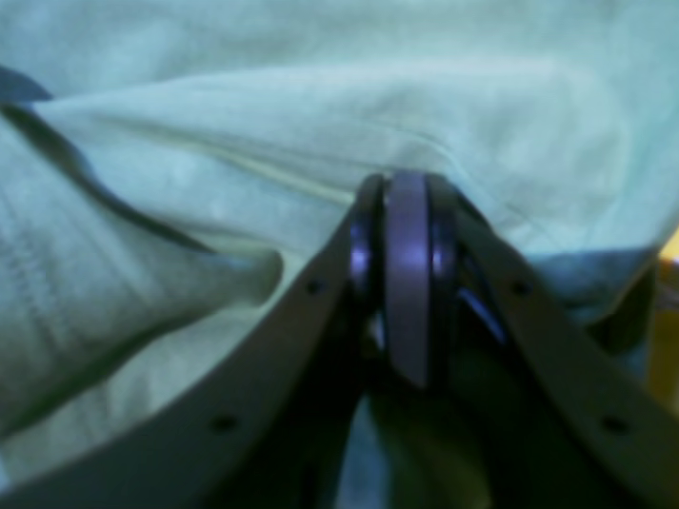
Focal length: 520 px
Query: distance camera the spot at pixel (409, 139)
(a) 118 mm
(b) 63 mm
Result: (a)
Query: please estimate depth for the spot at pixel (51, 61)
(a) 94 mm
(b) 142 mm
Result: (b)
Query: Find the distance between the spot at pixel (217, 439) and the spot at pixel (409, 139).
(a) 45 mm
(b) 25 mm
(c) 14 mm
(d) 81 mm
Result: (d)
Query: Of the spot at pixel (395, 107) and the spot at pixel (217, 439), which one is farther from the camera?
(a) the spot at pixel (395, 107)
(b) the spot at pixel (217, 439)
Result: (a)
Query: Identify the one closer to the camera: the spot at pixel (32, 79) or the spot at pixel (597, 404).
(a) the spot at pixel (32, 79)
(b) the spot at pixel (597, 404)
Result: (b)
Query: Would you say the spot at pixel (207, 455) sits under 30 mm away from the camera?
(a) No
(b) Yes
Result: (a)
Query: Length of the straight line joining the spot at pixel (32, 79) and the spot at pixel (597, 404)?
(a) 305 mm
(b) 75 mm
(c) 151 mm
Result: (c)
